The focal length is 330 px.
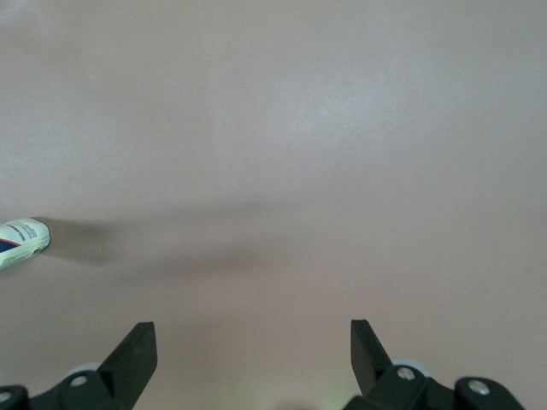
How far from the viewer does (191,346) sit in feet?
2.220

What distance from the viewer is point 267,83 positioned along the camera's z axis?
59.2 centimetres

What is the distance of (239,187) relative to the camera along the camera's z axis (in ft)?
2.043

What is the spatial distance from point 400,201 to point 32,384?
848 millimetres

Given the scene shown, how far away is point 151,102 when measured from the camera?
60.0 centimetres

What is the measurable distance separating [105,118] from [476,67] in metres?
0.676

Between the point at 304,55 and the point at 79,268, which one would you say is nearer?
the point at 304,55

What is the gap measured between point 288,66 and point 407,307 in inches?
20.36

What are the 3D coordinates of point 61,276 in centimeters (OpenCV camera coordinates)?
(-42.7, 14.0, 65.6)

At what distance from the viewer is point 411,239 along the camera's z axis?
63.4cm

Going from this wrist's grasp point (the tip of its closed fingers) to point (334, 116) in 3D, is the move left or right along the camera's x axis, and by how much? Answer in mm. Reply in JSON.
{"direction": "right", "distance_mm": 118}

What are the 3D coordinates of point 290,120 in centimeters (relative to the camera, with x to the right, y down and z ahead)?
(2.7, -15.6, 60.2)

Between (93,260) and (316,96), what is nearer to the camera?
(316,96)

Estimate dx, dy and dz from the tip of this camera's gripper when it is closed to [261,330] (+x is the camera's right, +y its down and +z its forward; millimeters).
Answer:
(-16, 191, 505)

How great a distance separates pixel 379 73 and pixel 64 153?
600 millimetres

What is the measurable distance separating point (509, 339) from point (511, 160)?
1.193ft

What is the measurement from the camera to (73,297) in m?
0.663

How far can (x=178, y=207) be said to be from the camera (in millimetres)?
631

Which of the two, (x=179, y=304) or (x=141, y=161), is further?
(x=179, y=304)

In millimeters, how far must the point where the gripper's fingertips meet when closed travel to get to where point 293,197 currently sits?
469

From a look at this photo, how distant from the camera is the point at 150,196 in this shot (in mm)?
628

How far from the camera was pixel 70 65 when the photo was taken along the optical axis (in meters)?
0.591

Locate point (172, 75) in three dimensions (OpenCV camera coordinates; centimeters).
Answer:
(-18.5, -23.6, 59.2)

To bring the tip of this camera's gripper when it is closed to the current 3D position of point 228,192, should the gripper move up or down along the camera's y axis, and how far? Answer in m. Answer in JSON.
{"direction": "up", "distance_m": 0.086}

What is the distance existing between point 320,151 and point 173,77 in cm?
29.8
